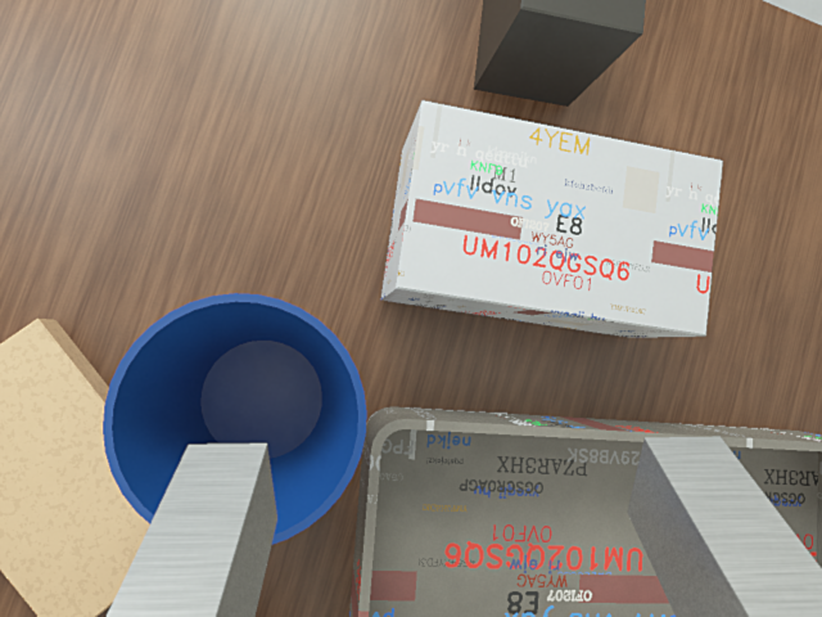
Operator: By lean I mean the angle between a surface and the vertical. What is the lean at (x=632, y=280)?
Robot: About 90°.
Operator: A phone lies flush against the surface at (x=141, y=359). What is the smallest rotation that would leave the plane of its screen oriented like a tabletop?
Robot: About 79°.
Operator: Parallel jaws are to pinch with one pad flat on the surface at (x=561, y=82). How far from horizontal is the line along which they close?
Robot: About 0°.
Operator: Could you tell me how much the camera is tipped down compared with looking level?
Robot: About 81°.
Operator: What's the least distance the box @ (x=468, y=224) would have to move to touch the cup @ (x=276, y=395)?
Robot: About 3 cm.
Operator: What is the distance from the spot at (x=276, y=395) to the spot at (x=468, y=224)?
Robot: About 13 cm.
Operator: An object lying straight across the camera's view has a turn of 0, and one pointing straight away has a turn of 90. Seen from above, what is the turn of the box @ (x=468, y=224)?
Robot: About 8°.
